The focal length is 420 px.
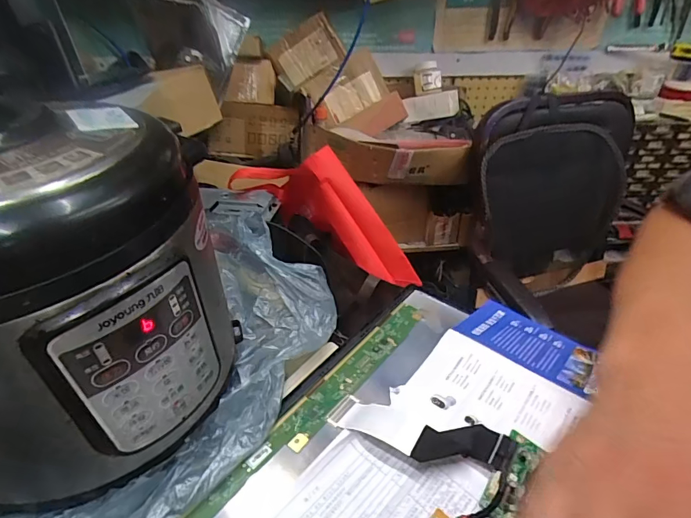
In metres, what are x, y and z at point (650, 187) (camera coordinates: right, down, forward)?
(0.967, -0.227, 1.342)

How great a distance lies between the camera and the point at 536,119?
3.370 feet

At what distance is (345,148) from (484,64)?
0.555 meters

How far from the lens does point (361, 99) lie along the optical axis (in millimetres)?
1122

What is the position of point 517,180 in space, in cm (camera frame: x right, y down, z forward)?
(44.5, -20.4, 109.9)

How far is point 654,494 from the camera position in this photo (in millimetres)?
158

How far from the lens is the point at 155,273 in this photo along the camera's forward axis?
0.288 m

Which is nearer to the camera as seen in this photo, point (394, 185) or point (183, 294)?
point (183, 294)

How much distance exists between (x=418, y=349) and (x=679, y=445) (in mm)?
317

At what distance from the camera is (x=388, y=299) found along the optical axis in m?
0.912

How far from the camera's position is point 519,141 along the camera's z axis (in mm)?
1033

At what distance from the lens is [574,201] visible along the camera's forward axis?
1.159 m

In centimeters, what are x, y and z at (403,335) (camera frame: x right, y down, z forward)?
(7.0, 9.2, 50.6)

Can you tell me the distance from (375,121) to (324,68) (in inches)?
8.17

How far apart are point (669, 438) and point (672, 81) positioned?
1.393 m

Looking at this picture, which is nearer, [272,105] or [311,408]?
[311,408]

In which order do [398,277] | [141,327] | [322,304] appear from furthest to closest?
1. [398,277]
2. [322,304]
3. [141,327]

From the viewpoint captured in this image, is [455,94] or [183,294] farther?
[455,94]

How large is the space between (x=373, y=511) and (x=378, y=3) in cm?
105.7

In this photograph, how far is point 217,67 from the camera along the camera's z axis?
0.974 m

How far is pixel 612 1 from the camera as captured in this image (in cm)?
111.8

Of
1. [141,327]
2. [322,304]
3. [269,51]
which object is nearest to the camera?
[141,327]

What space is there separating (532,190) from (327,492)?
3.274ft
